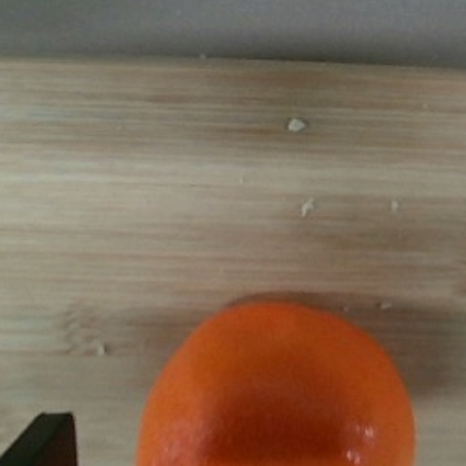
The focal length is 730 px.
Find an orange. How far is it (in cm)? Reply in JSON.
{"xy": [276, 440], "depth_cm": 17.1}
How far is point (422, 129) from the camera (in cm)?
20.6
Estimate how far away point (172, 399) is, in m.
0.181
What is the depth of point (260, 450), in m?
0.170
